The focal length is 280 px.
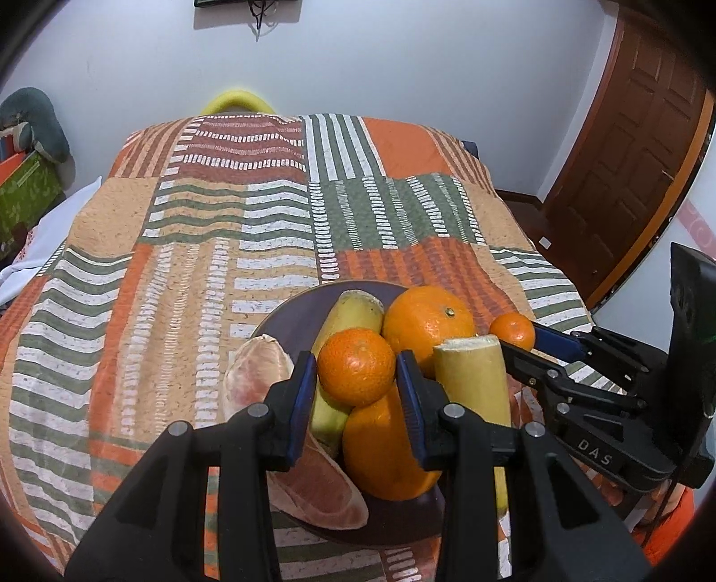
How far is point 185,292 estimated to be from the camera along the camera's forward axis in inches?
7.74

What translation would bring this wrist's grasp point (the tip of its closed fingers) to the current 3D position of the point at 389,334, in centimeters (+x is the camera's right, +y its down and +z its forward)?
(1.9, -0.5, 4.4)

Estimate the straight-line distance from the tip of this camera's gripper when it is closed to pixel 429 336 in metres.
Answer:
0.053

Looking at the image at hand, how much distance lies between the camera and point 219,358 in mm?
165

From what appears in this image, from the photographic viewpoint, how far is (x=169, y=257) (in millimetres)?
215

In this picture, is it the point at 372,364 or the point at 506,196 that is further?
the point at 506,196

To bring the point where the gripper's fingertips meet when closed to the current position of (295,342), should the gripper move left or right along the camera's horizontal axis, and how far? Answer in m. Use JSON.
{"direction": "left", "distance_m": 0.042}

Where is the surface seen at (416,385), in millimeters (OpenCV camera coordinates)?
(20, 35, 93)

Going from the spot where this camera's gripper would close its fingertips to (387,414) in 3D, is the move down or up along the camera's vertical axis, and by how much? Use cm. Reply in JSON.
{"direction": "down", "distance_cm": 2.3}

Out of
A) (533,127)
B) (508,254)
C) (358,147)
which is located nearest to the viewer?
(508,254)

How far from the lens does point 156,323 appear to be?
17.0 centimetres

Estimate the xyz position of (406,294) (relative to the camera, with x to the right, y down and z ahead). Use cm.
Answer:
(3.1, 0.4, 18.3)

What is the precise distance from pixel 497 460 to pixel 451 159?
0.449 meters

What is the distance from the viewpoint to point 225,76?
2.432 feet

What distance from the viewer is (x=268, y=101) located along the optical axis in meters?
0.895

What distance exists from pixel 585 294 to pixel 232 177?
1.823 metres

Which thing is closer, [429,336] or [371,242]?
[429,336]

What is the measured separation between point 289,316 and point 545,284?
0.988 feet

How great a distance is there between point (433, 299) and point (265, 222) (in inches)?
7.47

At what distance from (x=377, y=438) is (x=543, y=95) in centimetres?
191.9

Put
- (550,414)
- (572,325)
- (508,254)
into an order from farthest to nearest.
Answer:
(508,254) > (572,325) > (550,414)

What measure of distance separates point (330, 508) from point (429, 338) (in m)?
0.111

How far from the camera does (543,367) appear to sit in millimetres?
123

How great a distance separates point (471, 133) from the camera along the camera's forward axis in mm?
1259

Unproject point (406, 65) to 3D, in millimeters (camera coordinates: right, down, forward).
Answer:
(204, -974, 897)

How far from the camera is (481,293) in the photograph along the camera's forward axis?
26.3cm

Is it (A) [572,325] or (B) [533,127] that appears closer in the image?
(A) [572,325]
